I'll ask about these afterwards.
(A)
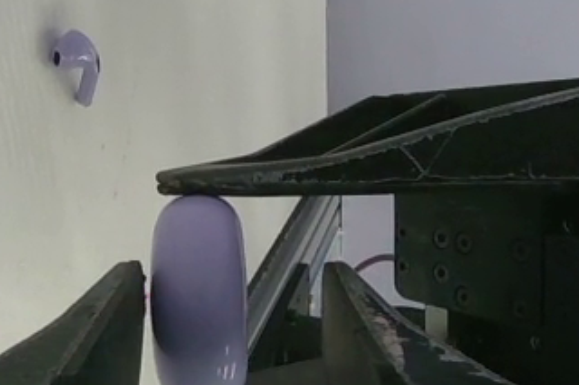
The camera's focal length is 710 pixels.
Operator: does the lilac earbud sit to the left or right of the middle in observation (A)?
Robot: left
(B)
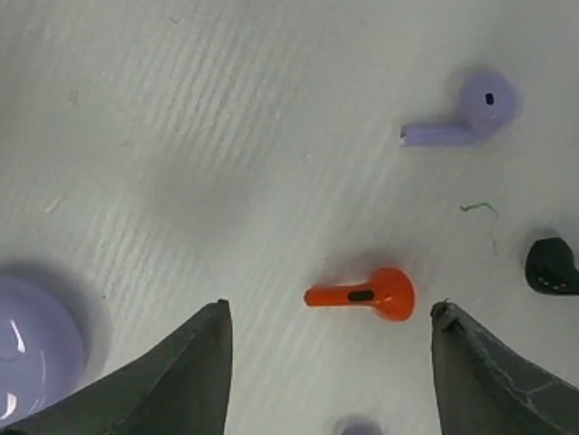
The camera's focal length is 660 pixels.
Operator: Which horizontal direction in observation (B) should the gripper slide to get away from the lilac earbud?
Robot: left
